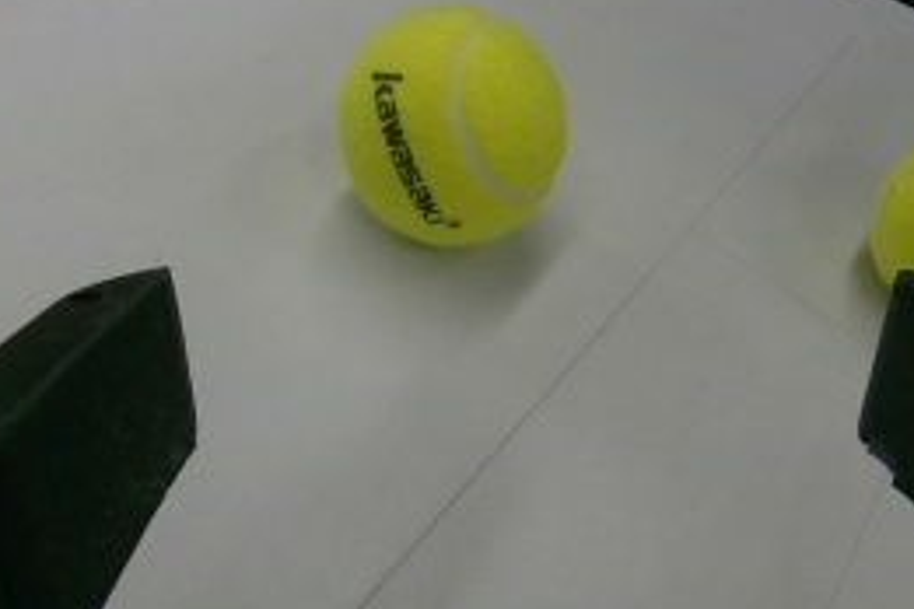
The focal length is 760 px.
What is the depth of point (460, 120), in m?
0.191
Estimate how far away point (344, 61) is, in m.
0.282
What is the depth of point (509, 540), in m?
0.187
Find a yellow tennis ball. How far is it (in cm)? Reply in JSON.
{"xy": [449, 96], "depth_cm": 19.0}
